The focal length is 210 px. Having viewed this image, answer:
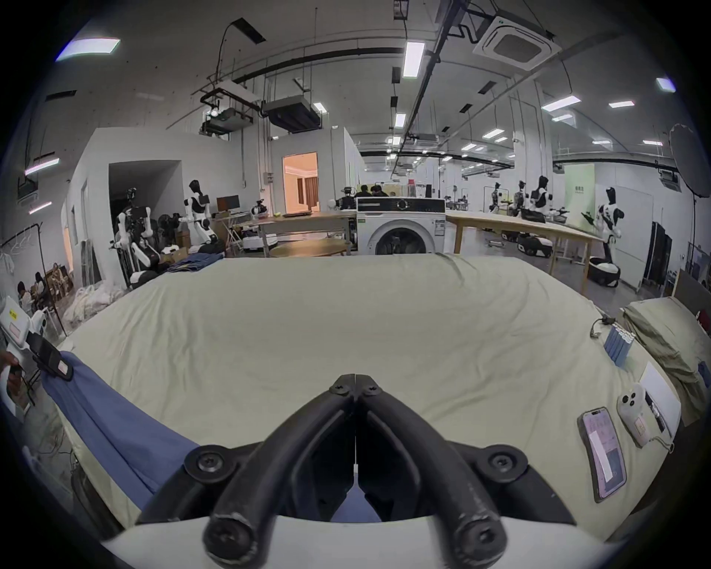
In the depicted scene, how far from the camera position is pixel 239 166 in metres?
4.930

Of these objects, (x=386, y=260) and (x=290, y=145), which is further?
(x=290, y=145)

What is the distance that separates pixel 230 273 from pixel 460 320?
874 mm

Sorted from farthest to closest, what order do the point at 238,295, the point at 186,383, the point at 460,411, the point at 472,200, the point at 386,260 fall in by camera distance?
the point at 472,200 > the point at 386,260 > the point at 238,295 > the point at 186,383 > the point at 460,411

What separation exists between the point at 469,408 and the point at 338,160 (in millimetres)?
6479

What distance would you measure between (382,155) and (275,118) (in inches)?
164.36

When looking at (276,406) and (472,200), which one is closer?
(276,406)

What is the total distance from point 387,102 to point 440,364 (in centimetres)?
861.0

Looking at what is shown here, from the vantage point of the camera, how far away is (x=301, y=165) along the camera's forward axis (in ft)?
19.568

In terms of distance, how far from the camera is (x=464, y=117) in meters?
5.666

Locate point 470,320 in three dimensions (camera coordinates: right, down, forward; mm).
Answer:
(262, 82, 428)

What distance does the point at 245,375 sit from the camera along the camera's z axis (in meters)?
0.308

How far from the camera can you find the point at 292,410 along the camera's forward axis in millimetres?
252

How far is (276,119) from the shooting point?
157.27 inches

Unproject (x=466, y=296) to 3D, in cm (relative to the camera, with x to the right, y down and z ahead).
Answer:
(31.2, 3.2, 53.7)

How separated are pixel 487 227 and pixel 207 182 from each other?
5.838 metres

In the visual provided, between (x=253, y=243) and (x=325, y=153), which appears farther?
(x=325, y=153)

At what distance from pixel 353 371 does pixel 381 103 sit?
864.9cm

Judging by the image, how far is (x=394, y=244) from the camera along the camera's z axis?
4.520ft

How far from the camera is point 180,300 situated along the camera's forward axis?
22.37 inches

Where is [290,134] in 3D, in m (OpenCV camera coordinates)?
(-1.999, -4.597, 5.175)

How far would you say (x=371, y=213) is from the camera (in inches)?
50.72

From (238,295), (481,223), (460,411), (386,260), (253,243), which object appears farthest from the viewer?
(253,243)
